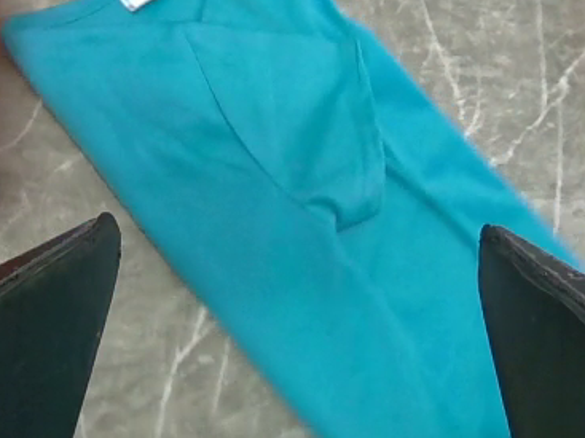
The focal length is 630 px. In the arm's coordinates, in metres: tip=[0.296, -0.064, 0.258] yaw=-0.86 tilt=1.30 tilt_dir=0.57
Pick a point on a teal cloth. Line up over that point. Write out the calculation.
Teal cloth: at (294, 174)
Going straight down, the gripper lands at: (113, 336)
Offset right in the picture ≈ 0.104 m
Offset up in the picture ≈ 0.114 m
Picture right, in the arm's axes = (cos(yaw), sin(yaw)) = (cos(-0.86), sin(-0.86)) = (0.652, -0.758)
Picture up, in the arm's axes = (-sin(yaw), cos(yaw)) = (0.758, 0.652)
Move = offset right × picture right + offset up × picture up = 0.104 × (0.652, -0.758) + 0.114 × (0.758, 0.652) = (0.154, -0.005) m
Target = tip + move = (0.296, -0.064) + (0.154, -0.005) = (0.450, -0.069) m
Length of the move = √(0.154² + (-0.005)²) = 0.154 m
Lined up before moving (within 0.02 m)? 0.154 ≥ 0.02, so no
